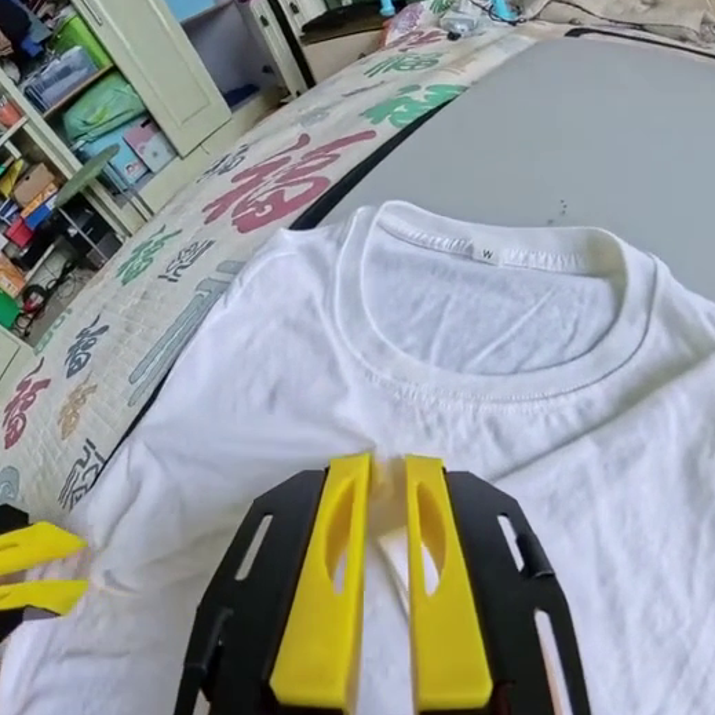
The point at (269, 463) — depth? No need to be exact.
around 31cm
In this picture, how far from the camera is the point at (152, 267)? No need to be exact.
around 69cm
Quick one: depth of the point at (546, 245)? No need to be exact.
around 34cm
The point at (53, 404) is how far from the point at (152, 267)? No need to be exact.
around 30cm
